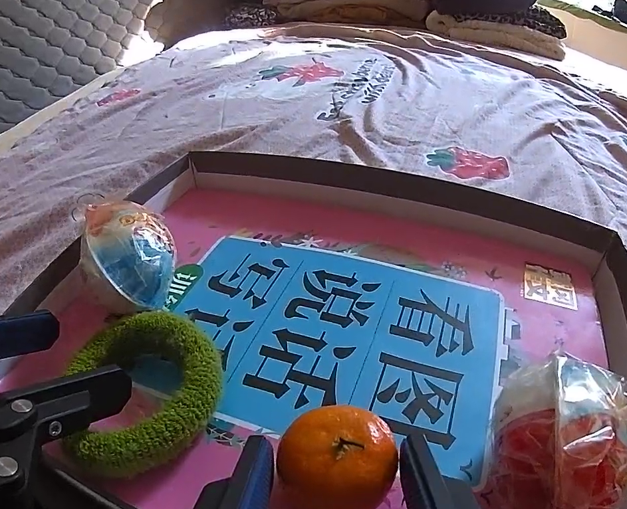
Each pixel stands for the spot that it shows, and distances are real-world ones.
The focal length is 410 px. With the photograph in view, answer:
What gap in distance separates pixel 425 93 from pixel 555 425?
447mm

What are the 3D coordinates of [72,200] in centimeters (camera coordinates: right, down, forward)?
(-19.2, -5.3, 28.7)

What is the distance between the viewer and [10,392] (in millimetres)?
95

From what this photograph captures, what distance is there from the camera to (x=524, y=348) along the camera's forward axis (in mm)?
171

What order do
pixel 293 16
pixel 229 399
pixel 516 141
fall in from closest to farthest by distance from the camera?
pixel 229 399 < pixel 516 141 < pixel 293 16

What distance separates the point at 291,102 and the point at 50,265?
0.31m

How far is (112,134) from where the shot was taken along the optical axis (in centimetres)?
41.7

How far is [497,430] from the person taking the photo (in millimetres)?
111

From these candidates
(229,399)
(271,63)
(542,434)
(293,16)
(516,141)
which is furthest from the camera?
(293,16)

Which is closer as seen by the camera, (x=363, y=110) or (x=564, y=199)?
(x=564, y=199)

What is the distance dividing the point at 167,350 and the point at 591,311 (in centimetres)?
21.7

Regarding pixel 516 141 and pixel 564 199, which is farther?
pixel 516 141

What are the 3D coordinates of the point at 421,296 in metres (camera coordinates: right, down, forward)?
(0.054, 0.021, 0.201)

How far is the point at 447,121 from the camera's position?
15.55 inches

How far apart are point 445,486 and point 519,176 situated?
0.990 ft

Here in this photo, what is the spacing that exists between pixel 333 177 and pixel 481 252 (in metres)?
0.10

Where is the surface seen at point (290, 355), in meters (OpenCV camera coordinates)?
(-0.010, 0.044, 0.173)

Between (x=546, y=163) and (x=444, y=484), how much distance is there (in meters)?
0.35

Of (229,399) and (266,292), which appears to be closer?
(229,399)

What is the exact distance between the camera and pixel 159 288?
180 millimetres

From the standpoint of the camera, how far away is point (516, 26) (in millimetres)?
878

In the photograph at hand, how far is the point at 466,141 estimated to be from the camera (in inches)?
14.19

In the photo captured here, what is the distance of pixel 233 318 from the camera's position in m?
0.19
